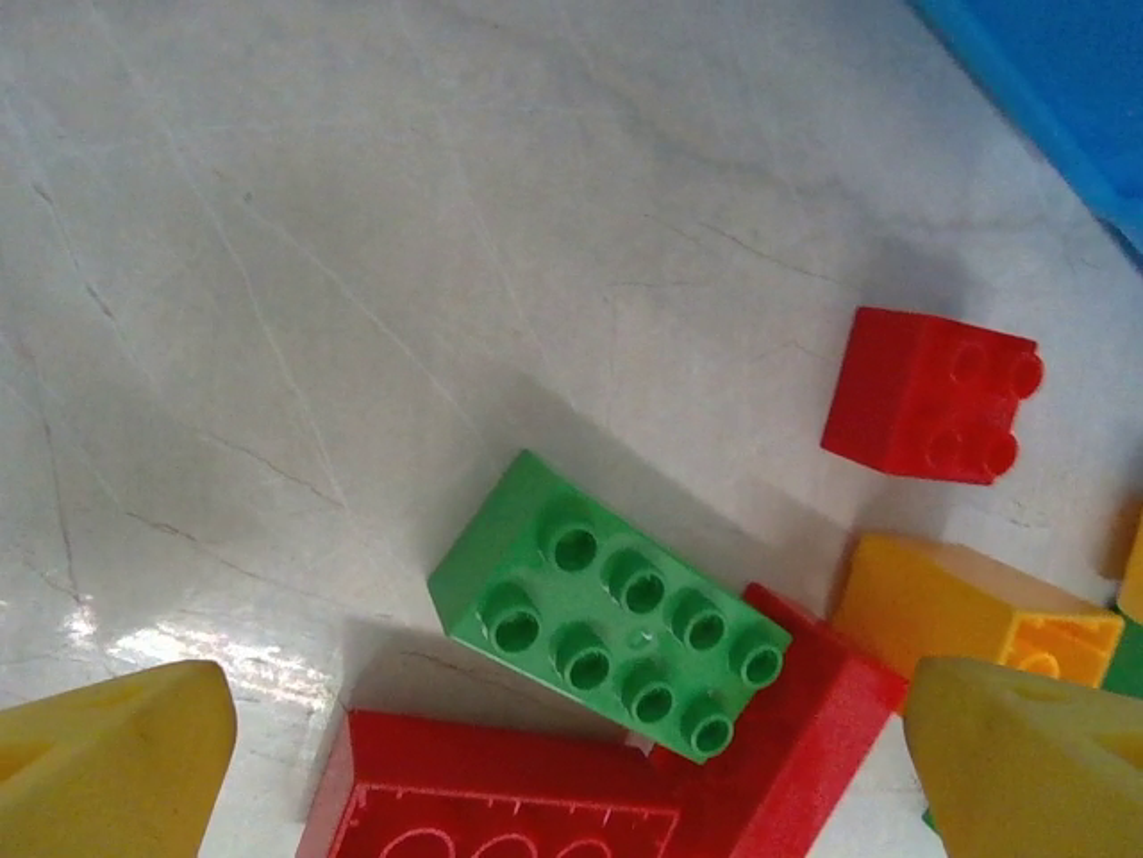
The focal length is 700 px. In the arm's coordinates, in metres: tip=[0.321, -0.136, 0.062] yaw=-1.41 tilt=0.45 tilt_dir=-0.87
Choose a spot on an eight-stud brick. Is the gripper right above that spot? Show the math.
Eight-stud brick: at (608, 626)
Going straight down, the gripper lands at: (515, 624)
Error right in the image ≈ 0.017 m
Error up in the image ≈ -0.005 m
Image right, in the arm's axes = (cos(yaw), sin(yaw)) = (cos(-1.41), sin(-1.41)) = (0.160, -0.987)
Image up, in the arm's axes = (-sin(yaw), cos(yaw)) = (0.987, 0.160)
Move = error right × image right + error up × image up = 0.017 × (0.160, -0.987) + (-0.005) × (0.987, 0.160) = (-0.002, -0.018) m
Target = tip + move = (0.321, -0.136) + (-0.002, -0.018) = (0.319, -0.154) m
Length of the move = √((-0.002)² + (-0.018)²) = 0.018 m
Lined up (within 0.02 m)? 0.018 < 0.02, so yes
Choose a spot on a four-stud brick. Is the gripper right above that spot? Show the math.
Four-stud brick: at (929, 394)
Going straight down, the gripper lands at: (515, 624)
Error right in the image ≈ 0.085 m
Error up in the image ≈ 0.032 m
Image right, in the arm's axes = (cos(yaw), sin(yaw)) = (cos(-1.41), sin(-1.41)) = (0.160, -0.987)
Image up, in the arm's axes = (-sin(yaw), cos(yaw)) = (0.987, 0.160)
Move = error right × image right + error up × image up = 0.085 × (0.160, -0.987) + 0.032 × (0.987, 0.160) = (0.045, -0.079) m
Target = tip + move = (0.321, -0.136) + (0.045, -0.079) = (0.366, -0.215) m
Length of the move = √(0.045² + (-0.079)²) = 0.091 m
Lined up (within 0.02 m)? 0.091 ≥ 0.02, so no
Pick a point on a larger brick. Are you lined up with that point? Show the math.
Larger brick: at (500, 805)
Going straight down, the gripper lands at: (515, 624)
Error right in the image ≈ -0.002 m
Error up in the image ≈ -0.037 m
Image right, in the arm's axes = (cos(yaw), sin(yaw)) = (cos(-1.41), sin(-1.41)) = (0.160, -0.987)
Image up, in the arm's axes = (-sin(yaw), cos(yaw)) = (0.987, 0.160)
Move = error right × image right + error up × image up = -0.002 × (0.160, -0.987) + (-0.037) × (0.987, 0.160) = (-0.037, -0.004) m
Target = tip + move = (0.321, -0.136) + (-0.037, -0.004) = (0.284, -0.140) m
Length of the move = √((-0.037)² + (-0.004)²) = 0.037 m
Lined up (within 0.02 m)? 0.037 ≥ 0.02, so no
